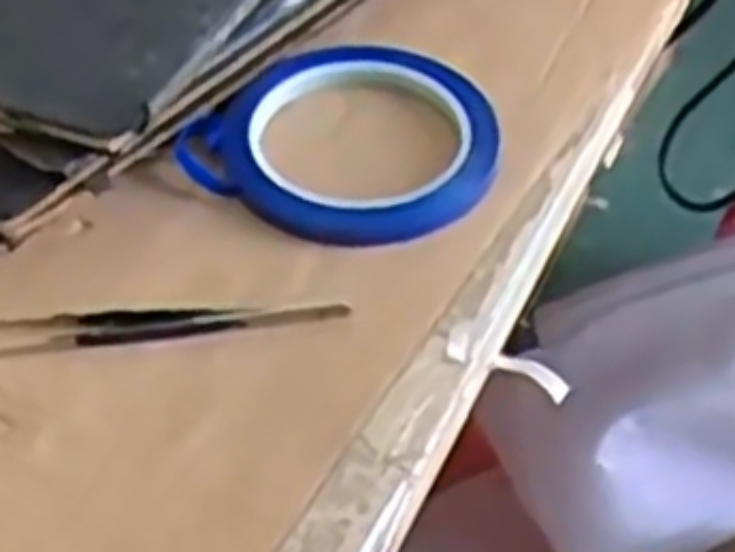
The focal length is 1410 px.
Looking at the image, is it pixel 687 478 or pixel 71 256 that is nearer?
pixel 71 256

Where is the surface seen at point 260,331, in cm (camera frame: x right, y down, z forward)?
(-3.5, 1.8, 46.5)

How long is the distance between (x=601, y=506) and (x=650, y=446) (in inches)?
2.23

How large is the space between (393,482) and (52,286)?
0.449 ft

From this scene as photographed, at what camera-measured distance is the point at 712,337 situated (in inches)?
39.85

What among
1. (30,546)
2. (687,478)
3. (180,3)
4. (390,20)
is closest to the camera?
(30,546)

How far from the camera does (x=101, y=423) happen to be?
0.442 metres

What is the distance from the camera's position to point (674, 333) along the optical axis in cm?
102.2

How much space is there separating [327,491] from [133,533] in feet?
0.195

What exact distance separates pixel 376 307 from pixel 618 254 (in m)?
1.077

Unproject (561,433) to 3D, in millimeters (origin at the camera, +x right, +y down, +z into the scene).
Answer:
(140, 114, 1022)

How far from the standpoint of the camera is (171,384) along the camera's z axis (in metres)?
0.453

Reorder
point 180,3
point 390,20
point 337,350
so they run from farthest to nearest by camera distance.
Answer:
point 390,20, point 180,3, point 337,350

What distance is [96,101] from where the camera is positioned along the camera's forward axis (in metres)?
0.473

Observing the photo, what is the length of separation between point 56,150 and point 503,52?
0.616ft

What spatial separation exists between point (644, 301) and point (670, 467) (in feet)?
0.402

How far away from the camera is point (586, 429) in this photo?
3.365 feet

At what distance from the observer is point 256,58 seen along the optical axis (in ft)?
1.777

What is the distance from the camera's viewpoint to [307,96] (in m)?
0.555

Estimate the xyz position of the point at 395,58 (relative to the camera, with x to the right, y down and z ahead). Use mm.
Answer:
(11, -85, 556)

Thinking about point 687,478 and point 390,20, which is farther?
point 687,478

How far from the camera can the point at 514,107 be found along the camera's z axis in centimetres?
53.9

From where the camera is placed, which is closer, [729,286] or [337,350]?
[337,350]
